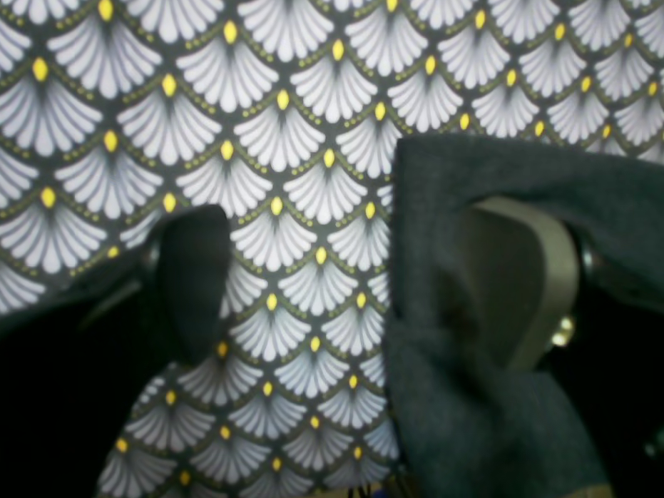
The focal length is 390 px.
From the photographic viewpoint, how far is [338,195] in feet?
0.51

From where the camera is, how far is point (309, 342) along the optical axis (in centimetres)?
16.6

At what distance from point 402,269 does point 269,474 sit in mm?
110

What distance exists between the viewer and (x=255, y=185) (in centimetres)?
14.8

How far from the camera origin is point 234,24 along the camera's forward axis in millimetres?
135

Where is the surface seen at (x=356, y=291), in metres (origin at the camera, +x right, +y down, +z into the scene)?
(0.011, 0.018, 0.165)

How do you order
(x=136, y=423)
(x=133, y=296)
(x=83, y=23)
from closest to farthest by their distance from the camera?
(x=133, y=296)
(x=83, y=23)
(x=136, y=423)

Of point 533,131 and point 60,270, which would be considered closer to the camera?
point 60,270

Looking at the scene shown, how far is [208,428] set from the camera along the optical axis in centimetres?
16.5

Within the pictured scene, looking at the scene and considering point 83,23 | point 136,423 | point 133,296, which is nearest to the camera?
point 133,296

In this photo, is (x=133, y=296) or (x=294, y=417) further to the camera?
(x=294, y=417)

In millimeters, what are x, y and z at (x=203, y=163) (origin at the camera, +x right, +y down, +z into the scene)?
(-46, -31, 142)

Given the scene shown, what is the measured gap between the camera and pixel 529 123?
0.17 metres

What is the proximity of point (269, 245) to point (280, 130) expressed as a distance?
0.04 meters

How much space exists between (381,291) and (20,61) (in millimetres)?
148

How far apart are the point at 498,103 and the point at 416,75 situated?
0.04 meters

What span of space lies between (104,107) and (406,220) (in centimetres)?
11.4

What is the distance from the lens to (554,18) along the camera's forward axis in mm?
160

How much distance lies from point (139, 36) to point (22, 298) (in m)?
0.10

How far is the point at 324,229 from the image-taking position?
0.16m

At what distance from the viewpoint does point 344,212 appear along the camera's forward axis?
0.16 meters

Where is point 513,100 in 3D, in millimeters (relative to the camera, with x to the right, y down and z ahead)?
(79, -65, 164)
